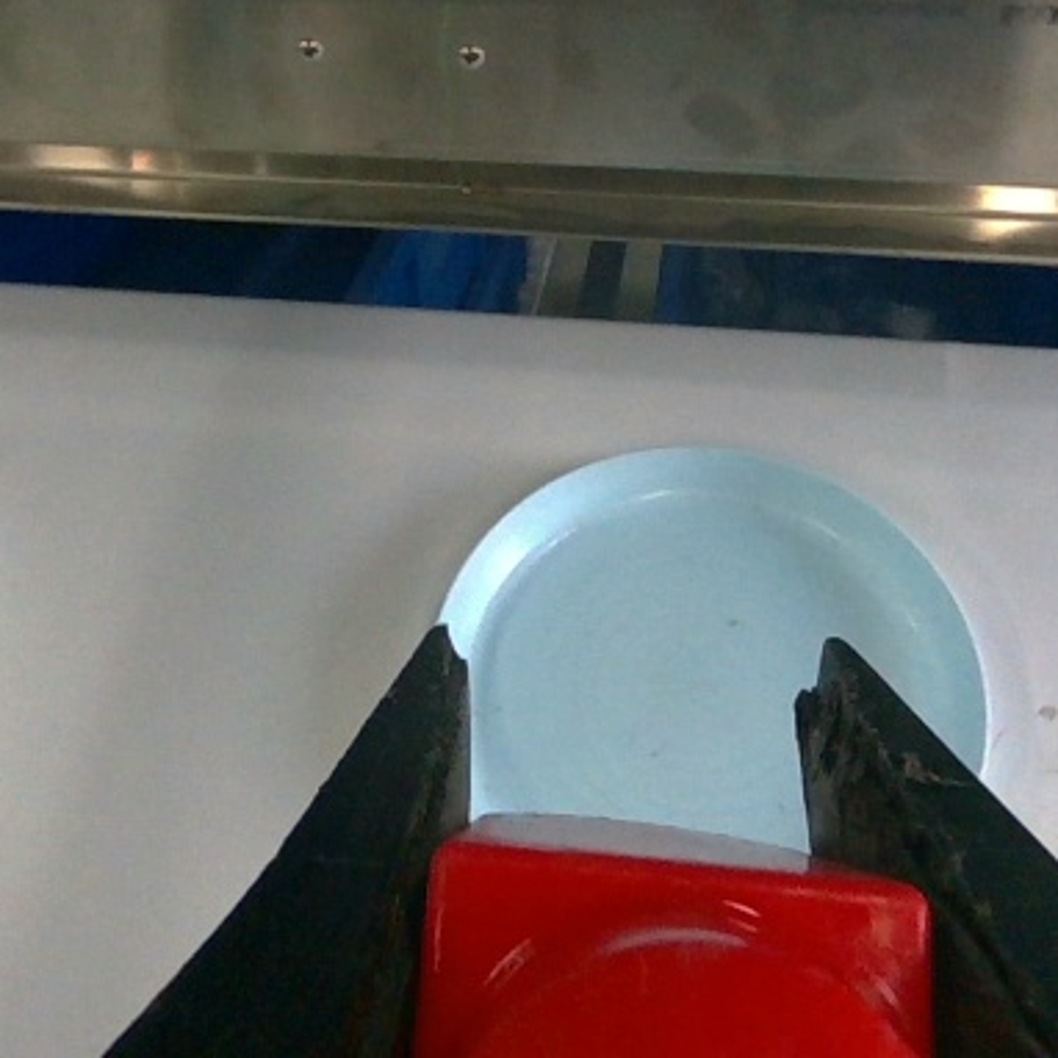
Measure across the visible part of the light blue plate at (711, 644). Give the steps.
Real size ≈ 18.4 cm
Edges: (441, 617), (978, 671)
Size in the image = √((978 − 441)² + (671 − 617)²) = 540 px
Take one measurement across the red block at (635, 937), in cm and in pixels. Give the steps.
Real size ≈ 3.3 cm
Edges: (425, 937), (929, 937)
Size in the image = 929 − 425 = 504 px
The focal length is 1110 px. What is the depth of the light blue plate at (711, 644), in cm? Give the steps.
Depth = focal length × real size ÷ size in the image = 1110 × 18.4 ÷ 540 = 37.8 cm
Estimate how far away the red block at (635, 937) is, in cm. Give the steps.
Depth = focal length × real size ÷ size in the image = 1110 × 3.3 ÷ 504 = 7.3 cm
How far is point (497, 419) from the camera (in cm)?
47.7
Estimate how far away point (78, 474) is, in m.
0.467
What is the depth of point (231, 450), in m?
0.473
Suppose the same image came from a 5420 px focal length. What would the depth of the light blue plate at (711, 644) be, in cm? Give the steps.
Depth = focal length × real size ÷ size in the image = 5420 × 18.4 ÷ 540 = 184.7 cm
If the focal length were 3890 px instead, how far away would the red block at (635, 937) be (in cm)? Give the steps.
Depth = focal length × real size ÷ size in the image = 3890 × 3.3 ÷ 504 = 25.5 cm
